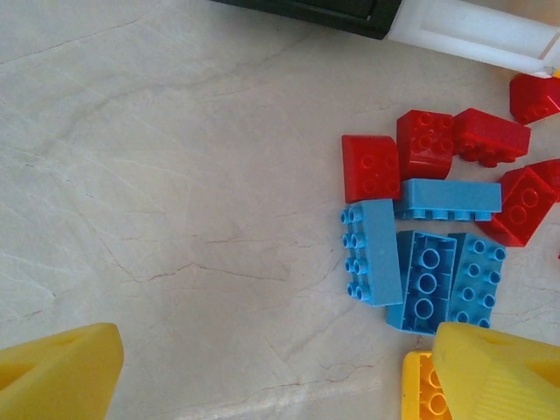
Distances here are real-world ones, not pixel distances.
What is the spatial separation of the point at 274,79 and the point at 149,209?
12.2cm

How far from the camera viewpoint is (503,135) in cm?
22.7

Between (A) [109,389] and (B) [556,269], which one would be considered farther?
(B) [556,269]

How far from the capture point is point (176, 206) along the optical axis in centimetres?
21.9

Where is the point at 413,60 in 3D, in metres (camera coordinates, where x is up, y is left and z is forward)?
(0.113, -0.104, 0.257)

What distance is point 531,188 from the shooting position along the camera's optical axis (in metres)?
0.239

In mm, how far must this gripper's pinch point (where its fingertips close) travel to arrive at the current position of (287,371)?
145

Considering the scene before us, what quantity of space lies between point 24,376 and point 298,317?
176mm

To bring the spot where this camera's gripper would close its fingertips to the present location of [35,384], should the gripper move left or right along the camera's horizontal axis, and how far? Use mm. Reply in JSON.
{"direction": "left", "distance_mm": 45}

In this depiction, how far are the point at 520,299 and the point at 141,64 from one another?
31.6 centimetres

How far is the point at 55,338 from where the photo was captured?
7.9cm

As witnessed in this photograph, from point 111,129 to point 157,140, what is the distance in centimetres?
2.9

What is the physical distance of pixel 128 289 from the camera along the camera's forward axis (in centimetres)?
21.0

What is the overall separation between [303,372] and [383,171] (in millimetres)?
140

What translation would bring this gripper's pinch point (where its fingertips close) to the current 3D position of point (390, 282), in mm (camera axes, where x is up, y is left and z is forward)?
(-7, -68, 111)

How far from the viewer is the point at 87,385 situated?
7.7 centimetres

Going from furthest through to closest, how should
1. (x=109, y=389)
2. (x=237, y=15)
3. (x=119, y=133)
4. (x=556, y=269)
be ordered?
1. (x=556, y=269)
2. (x=237, y=15)
3. (x=119, y=133)
4. (x=109, y=389)

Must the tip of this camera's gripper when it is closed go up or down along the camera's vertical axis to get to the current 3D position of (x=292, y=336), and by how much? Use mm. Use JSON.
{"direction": "down", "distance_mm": 46}

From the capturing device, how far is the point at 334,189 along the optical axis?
237 mm

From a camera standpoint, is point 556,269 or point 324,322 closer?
point 324,322

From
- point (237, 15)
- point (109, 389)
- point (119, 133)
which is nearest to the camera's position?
point (109, 389)

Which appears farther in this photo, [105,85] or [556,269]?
[556,269]

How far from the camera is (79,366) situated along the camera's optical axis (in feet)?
0.243

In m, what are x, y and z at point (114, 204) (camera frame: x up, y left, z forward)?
(0.004, 0.100, 0.213)

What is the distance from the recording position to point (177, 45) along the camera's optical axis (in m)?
0.229

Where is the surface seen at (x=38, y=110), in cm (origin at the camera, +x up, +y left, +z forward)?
(6.2, 14.7, 21.1)

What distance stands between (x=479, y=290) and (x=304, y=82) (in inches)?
7.25
